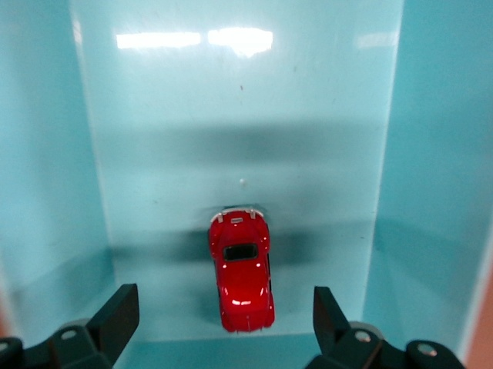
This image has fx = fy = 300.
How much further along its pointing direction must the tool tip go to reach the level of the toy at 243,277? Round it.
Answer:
Around 4 centimeters to go.
